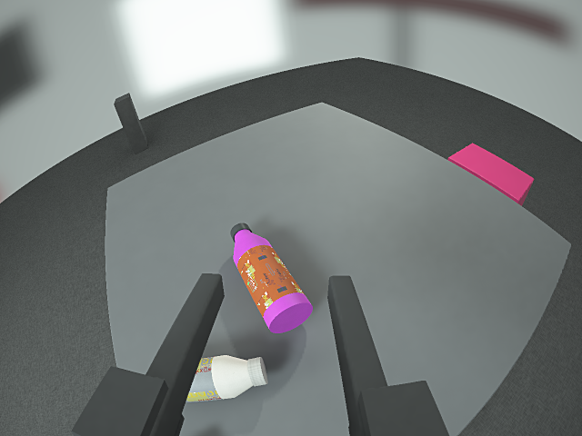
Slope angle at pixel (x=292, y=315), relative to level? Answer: Around 90°
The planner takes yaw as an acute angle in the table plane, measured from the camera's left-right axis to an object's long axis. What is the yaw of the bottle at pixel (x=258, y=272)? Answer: Around 62°
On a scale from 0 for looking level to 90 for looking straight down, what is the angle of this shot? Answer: Around 43°
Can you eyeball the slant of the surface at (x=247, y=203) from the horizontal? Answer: Around 0°
